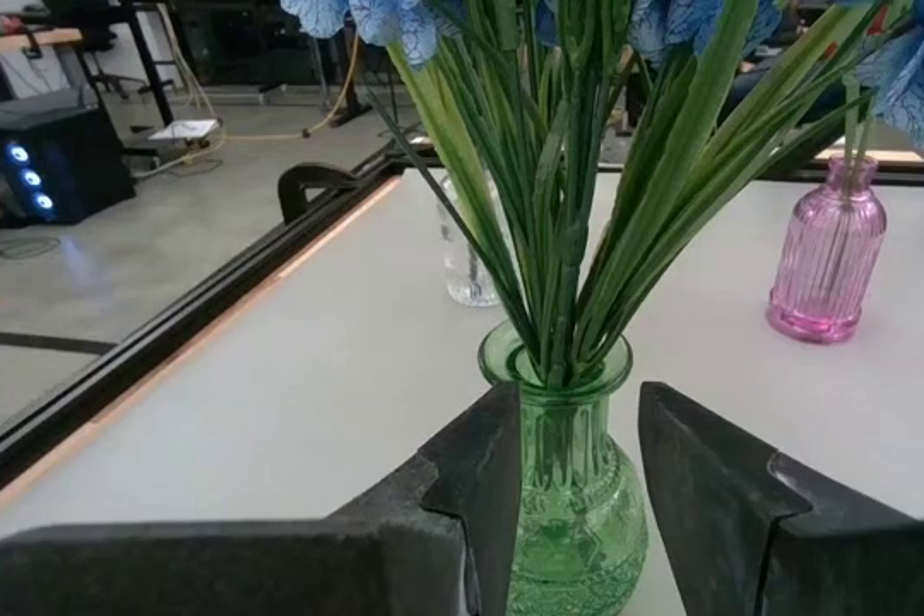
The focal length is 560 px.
[request] For the slowest grab of the pink vase near (x=837, y=223), should the gripper parked at the right or left edge of the picture be used?
[reply] left
[request] If this photo were rotated 180 degrees, would the green vase near (x=582, y=538) end up to the right or left of the pink vase near (x=837, y=223)?
[reply] right
[request] Treated as a south-up map, would the green vase near (x=582, y=538) lie to the north of the pink vase near (x=837, y=223)?
[reply] yes
[request] To crop the green vase near (x=582, y=538) out of the photo while keeping the pink vase near (x=837, y=223), which edge should you trim from: bottom or top?
[reply] bottom
